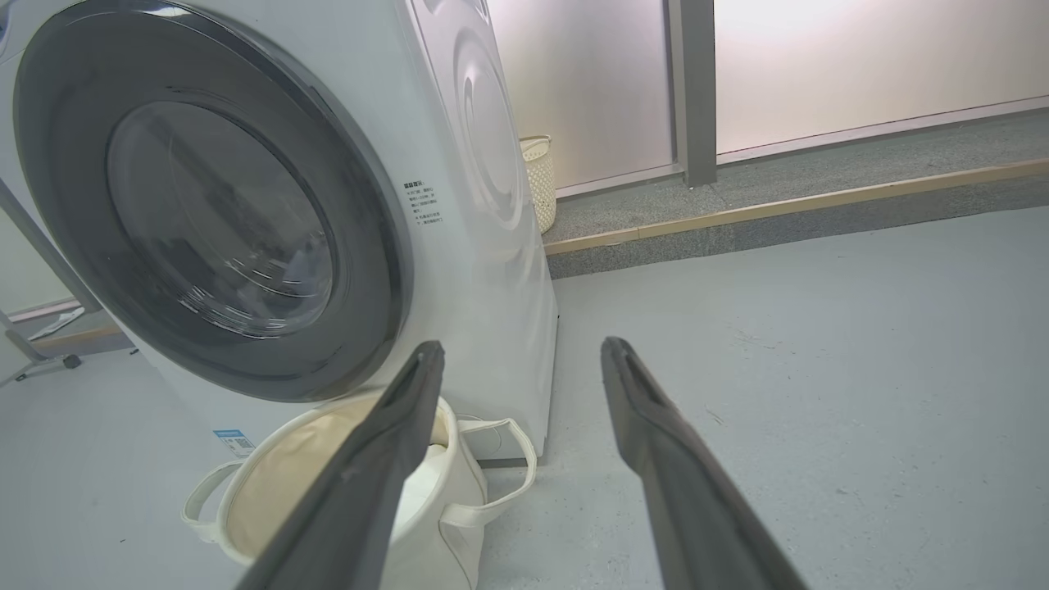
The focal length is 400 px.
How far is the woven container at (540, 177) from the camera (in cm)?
114.5
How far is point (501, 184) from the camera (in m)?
0.620
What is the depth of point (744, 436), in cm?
63.9
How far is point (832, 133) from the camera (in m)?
1.317
